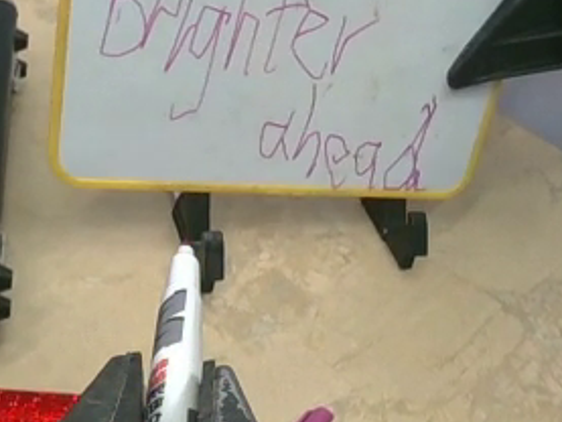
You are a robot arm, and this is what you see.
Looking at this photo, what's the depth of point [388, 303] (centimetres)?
It's about 53.7 cm away.
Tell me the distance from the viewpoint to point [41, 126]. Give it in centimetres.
I'd say 57.2 cm.
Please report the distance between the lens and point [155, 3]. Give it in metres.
Its depth is about 0.445 m.
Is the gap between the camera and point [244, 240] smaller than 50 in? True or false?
True.
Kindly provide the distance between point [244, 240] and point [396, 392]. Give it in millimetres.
144 mm
